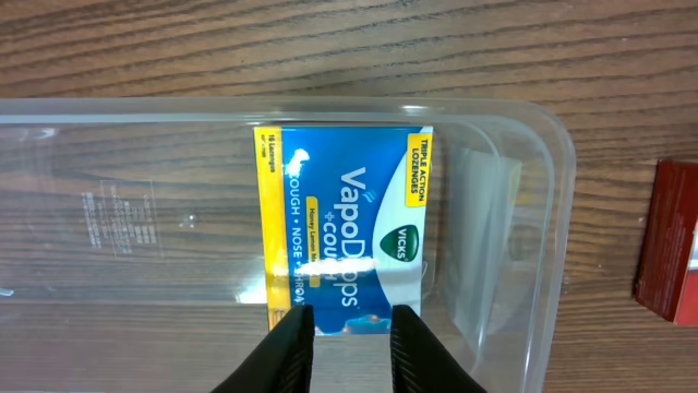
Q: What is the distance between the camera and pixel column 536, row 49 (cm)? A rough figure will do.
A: The camera is 18 cm from pixel column 536, row 49.
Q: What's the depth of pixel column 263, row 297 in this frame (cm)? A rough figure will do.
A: About 22 cm.
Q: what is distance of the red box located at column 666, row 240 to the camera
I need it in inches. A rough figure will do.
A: Maybe 8 in.
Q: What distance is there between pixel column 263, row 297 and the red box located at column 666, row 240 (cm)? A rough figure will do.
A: I get 23 cm.
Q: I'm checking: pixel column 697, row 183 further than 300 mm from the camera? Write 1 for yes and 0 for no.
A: 0
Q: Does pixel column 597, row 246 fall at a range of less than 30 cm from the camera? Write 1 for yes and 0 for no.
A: 1
